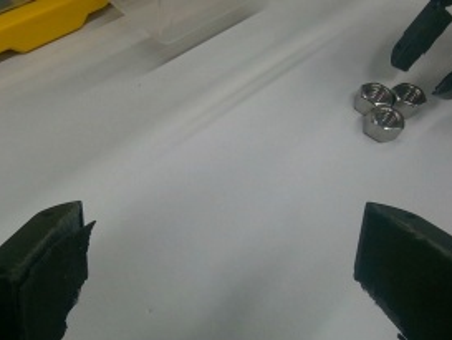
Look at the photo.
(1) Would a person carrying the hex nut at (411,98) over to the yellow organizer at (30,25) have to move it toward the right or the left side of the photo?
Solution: left
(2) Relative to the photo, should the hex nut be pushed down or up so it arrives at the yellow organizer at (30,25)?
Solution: up
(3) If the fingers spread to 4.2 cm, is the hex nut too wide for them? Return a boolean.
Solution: false
